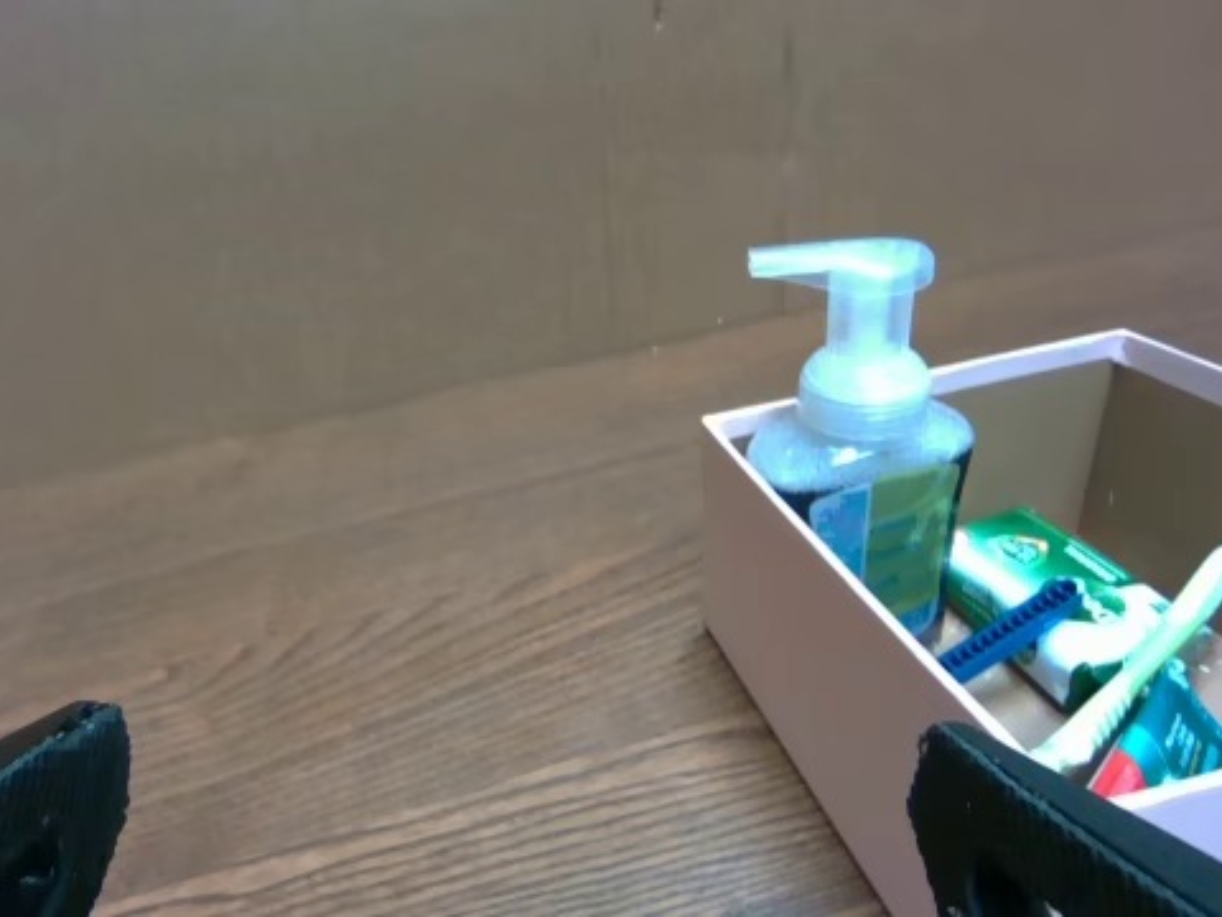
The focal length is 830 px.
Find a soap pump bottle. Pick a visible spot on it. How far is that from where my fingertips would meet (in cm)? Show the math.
Where the fingertips would meet: pixel (509, 753), depth: about 9.5 cm
Soap pump bottle: pixel (861, 454), depth: about 27.8 cm
Forward = object depth - fingertip depth = 27.8 - 9.5 = 18.3 cm
Right of the fingertips: about 11.7 cm
Down from the fingertips: about -3.6 cm
Total distance = sqrt(forward^2 + right^2 + down^2) = sqrt(18.3^2 + 11.7^2 + (-3.6)^2) = 22.0 cm
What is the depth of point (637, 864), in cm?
27.0
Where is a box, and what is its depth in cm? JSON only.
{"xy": [1162, 454], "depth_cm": 33.0}
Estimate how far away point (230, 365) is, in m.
0.588
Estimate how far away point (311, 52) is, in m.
0.512
